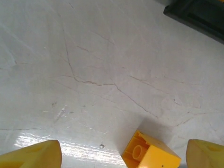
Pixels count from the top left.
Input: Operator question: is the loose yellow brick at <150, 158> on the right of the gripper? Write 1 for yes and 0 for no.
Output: 1
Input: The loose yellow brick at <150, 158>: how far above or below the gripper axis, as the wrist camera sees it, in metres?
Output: down: 0.06 meters
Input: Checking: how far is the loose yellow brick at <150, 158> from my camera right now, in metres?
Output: about 0.16 meters
